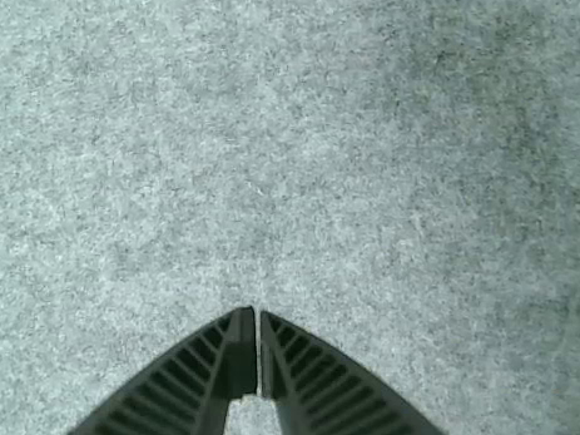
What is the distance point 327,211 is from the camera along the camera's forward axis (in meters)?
0.27

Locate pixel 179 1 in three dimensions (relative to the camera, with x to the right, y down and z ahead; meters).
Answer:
(-0.054, -0.106, 0.281)

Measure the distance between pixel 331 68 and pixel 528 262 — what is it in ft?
0.42

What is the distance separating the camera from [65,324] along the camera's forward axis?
0.29 meters

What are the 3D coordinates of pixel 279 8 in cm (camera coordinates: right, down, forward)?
(-0.5, -10.1, 27.6)

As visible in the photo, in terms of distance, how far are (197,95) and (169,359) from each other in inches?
7.59

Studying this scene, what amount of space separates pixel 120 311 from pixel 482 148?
7.64 inches

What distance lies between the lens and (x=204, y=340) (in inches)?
4.64

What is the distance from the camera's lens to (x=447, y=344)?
0.872ft

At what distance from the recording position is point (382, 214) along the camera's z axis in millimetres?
269

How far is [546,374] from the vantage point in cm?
26.0

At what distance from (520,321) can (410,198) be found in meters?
0.08

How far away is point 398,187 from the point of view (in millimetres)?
268

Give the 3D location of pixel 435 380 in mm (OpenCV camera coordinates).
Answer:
(69, 77, 267)

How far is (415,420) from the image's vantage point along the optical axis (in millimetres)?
91

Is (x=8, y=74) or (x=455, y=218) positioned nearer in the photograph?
(x=455, y=218)

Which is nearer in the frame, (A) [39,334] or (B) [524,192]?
(B) [524,192]

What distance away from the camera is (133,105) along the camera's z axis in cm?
28.6

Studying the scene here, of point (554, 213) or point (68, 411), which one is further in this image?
point (68, 411)

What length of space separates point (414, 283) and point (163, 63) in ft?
0.54

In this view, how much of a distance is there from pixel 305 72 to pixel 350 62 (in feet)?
0.07
